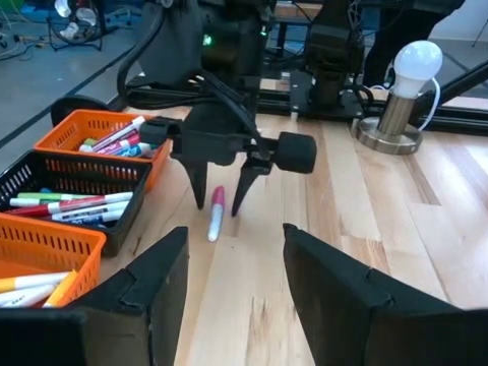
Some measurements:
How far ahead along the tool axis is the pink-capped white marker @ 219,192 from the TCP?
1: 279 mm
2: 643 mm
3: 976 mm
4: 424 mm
1: 279 mm
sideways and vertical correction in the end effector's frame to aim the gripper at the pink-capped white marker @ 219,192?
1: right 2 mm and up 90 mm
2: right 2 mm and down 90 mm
2: right 2 mm and down 90 mm
